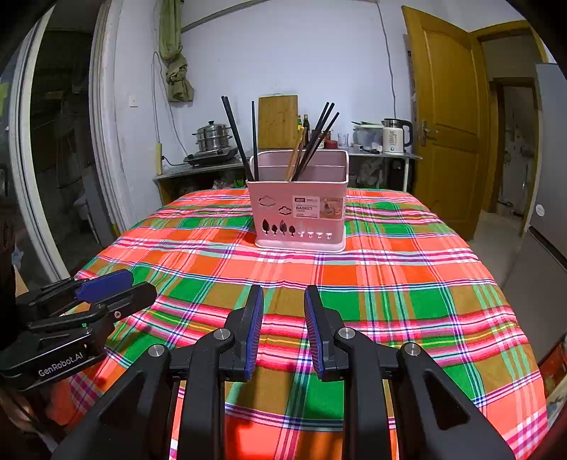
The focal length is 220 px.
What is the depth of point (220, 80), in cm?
139.7
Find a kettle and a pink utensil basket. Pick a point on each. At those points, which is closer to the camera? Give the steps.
Kettle: at (394, 142), depth ≈ 112.7 cm
Pink utensil basket: at (300, 214), depth ≈ 31.0 cm
Depths: 31.0 < 112.7
Closer to the camera: pink utensil basket
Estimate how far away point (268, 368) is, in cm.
16.7
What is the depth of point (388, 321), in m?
0.195
